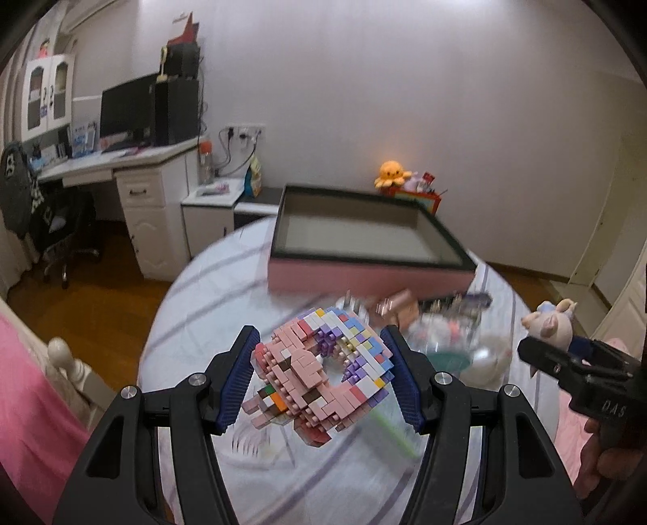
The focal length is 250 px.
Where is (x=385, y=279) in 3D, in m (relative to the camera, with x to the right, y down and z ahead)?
(0.083, 0.016, 0.295)

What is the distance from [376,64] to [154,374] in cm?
158.2

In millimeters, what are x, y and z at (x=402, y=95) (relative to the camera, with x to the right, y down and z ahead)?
(495, -988, 1136)

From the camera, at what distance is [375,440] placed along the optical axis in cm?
16.4

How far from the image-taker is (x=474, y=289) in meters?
0.35

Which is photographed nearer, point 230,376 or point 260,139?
point 230,376

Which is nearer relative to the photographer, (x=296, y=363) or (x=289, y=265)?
(x=296, y=363)

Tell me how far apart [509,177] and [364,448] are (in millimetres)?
1991

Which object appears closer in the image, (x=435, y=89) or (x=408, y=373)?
(x=408, y=373)

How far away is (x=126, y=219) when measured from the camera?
1009 mm

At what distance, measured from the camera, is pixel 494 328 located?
280mm

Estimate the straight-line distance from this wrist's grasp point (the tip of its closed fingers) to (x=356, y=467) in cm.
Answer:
12.5

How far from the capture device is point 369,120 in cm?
124.4

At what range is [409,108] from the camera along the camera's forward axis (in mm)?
1179

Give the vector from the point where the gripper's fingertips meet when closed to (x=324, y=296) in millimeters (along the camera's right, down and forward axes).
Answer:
(9, 2, 174)

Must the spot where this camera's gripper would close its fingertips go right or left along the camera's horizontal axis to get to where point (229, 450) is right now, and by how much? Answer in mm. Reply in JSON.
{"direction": "left", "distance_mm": 67}

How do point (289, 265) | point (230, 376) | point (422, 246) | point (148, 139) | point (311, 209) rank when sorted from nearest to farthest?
point (230, 376), point (289, 265), point (422, 246), point (311, 209), point (148, 139)

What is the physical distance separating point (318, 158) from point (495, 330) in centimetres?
135.3

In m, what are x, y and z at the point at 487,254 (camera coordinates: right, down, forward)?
(1.421, -0.098, 1.736)

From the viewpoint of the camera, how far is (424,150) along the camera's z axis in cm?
132.5

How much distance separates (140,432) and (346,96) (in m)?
1.52

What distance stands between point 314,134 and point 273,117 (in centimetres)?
26.5

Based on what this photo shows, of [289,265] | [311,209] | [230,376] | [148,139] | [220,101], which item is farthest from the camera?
[220,101]

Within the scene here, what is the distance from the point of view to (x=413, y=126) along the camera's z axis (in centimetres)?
124.3

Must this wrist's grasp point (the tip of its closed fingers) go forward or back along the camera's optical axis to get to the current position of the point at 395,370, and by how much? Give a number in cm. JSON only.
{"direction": "back", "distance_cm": 4.1}

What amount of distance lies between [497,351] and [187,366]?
1.027 feet

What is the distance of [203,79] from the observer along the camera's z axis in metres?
1.06
